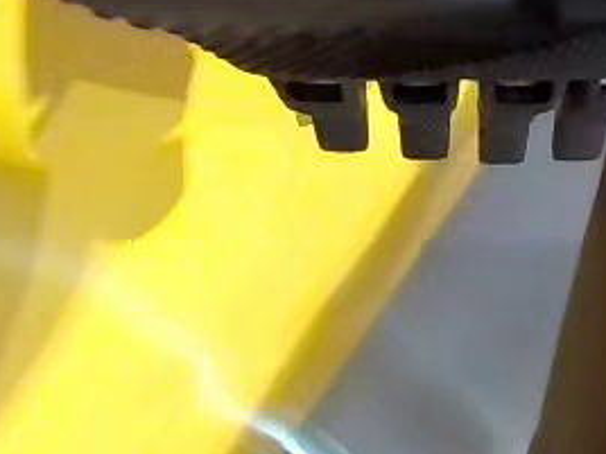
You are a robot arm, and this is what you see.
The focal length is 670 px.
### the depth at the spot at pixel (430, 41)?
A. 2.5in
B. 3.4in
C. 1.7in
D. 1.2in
A

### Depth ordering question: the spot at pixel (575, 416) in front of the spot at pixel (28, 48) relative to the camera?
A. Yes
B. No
A

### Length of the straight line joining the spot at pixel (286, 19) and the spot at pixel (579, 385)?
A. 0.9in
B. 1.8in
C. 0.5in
B

